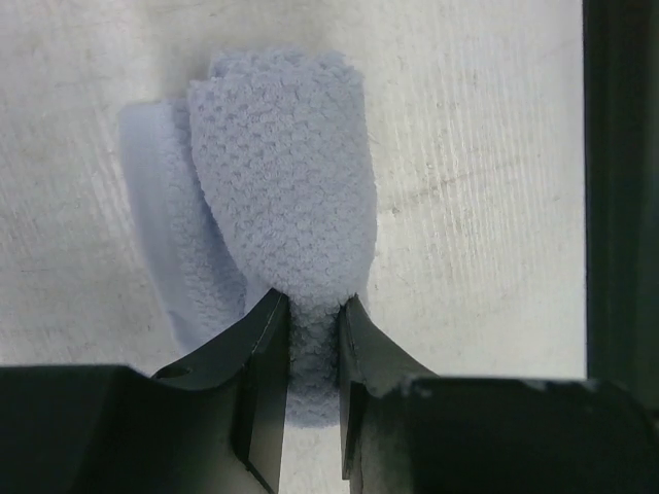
**Compared with the light blue towel located at (282, 176), is the dark rail located at (619, 207) closer to the camera?**
No

**Pixel (534, 139) vs pixel (114, 251), which is nearer the lens?**
Pixel (114, 251)

**Checking: how far is pixel (169, 146) from my camera right now? Answer in centimeters. No need to be exact.**
~14 centimeters

